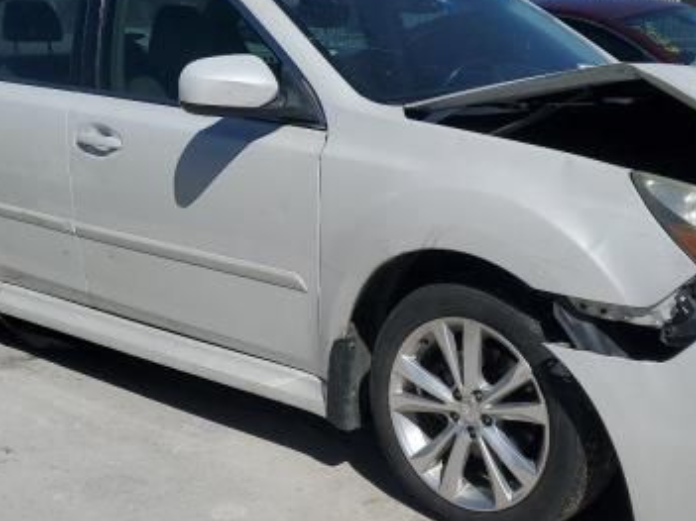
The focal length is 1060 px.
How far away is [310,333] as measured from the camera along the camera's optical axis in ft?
10.6

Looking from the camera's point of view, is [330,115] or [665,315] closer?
[665,315]

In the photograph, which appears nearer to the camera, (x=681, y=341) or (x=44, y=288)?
(x=681, y=341)

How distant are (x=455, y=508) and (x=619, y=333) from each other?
2.60 ft

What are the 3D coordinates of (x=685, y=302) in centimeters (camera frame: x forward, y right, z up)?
(237, 77, -9)

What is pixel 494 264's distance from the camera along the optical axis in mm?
2677

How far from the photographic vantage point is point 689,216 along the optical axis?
7.96 feet

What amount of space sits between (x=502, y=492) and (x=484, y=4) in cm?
198

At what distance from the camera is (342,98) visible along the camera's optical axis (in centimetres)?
314

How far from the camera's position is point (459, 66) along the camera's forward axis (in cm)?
353

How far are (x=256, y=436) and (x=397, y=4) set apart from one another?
1.58 meters

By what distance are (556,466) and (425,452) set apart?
1.52 ft

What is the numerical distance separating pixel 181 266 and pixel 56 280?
836 mm

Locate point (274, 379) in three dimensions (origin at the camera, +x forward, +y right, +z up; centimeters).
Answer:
(336, -23, -37)

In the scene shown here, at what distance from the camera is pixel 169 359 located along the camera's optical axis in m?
3.67

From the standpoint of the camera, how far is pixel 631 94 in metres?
2.83

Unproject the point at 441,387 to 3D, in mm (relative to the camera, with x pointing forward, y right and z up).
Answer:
(2933, 259, -353)

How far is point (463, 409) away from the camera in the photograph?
2894mm

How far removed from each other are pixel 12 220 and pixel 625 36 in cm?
450

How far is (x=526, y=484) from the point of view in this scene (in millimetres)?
2774

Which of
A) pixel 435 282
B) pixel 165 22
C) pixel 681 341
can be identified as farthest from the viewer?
pixel 165 22

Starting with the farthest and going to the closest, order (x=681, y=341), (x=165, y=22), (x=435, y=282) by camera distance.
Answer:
(x=165, y=22) > (x=435, y=282) > (x=681, y=341)

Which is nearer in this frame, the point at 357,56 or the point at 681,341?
the point at 681,341
